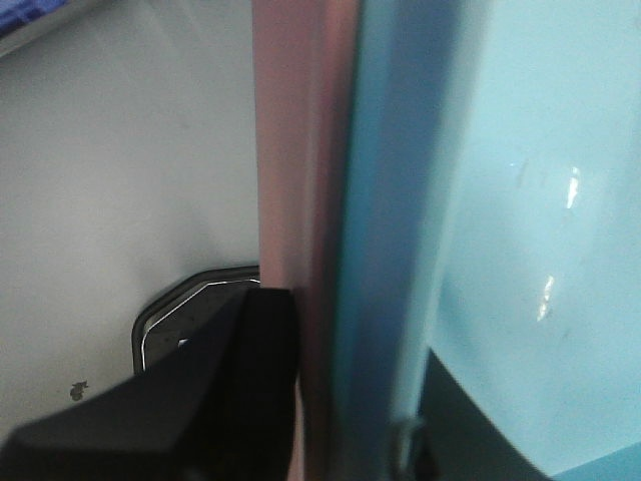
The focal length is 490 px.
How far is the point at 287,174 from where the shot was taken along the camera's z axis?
11.8 cm

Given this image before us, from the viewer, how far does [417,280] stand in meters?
0.08

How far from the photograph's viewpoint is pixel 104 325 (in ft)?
3.26

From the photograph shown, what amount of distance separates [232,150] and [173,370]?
974mm

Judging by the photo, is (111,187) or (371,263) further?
(111,187)

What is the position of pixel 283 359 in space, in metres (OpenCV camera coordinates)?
(-0.005, 0.026, 0.093)

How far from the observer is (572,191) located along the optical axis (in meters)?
0.17

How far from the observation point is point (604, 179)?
171 mm

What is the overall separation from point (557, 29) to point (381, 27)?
113mm

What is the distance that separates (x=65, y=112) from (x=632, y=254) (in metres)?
0.93

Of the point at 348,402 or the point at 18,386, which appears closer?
the point at 348,402

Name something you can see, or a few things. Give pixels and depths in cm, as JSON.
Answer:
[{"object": "dark rounded plate", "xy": [165, 312], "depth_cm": 93.7}]

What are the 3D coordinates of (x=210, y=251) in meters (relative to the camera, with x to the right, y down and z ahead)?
(-0.210, 0.069, 1.062)

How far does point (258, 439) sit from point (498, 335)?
0.468 ft

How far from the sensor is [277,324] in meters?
0.10

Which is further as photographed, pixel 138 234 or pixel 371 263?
pixel 138 234

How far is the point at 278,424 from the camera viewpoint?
0.251 ft

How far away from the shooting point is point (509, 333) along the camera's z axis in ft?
0.62
